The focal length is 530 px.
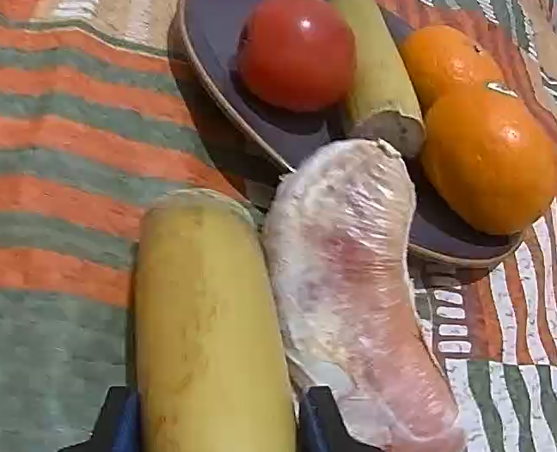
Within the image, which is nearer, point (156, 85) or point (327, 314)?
point (327, 314)

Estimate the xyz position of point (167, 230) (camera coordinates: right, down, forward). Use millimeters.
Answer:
(-28, 1, 133)

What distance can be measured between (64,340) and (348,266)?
0.272 ft

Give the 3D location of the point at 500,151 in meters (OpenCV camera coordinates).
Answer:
(0.088, -0.030, 0.194)

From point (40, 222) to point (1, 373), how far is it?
4.7 cm

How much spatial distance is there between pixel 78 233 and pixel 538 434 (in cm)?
19.5

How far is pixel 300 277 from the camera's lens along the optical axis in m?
0.151

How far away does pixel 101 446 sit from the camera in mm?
88

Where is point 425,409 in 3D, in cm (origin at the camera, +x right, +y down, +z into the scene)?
(4.6, 5.5, 15.0)

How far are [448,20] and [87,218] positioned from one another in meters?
0.333

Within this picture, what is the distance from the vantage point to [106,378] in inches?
5.13

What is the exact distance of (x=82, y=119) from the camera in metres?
0.168

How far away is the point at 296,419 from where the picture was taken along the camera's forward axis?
0.112m

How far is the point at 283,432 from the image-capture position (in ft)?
0.344

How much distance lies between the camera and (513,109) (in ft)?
0.657

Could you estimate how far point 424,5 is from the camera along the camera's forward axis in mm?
379

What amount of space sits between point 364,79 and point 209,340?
0.453ft

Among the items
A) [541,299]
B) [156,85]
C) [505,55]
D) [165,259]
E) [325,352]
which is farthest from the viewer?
[505,55]

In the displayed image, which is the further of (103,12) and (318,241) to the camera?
(103,12)

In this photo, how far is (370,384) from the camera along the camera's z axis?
0.148 meters

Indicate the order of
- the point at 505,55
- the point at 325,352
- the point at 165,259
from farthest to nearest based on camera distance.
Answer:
the point at 505,55 → the point at 325,352 → the point at 165,259

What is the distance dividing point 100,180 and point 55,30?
0.075 m

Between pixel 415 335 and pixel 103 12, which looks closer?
pixel 415 335
